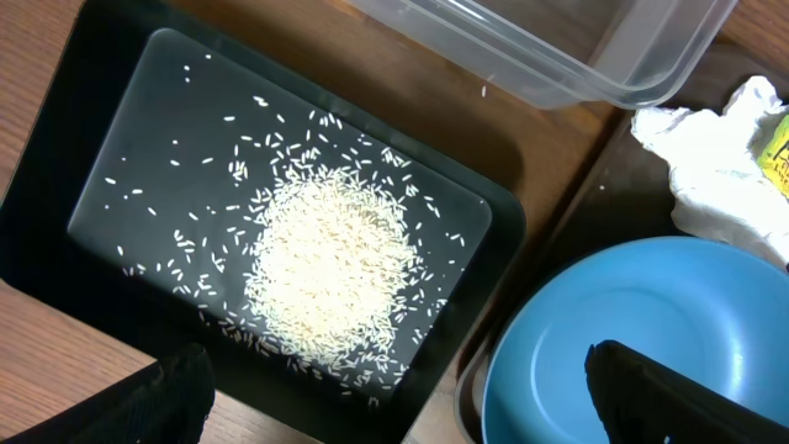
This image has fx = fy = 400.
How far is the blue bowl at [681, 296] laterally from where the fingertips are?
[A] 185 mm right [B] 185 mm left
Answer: [A]
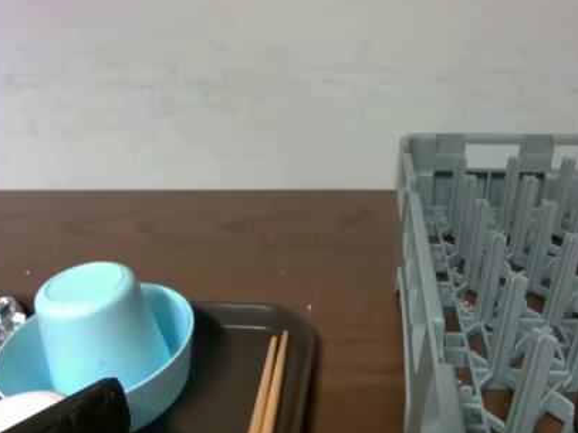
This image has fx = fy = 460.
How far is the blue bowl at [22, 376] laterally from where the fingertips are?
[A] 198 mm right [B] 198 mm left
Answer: [B]
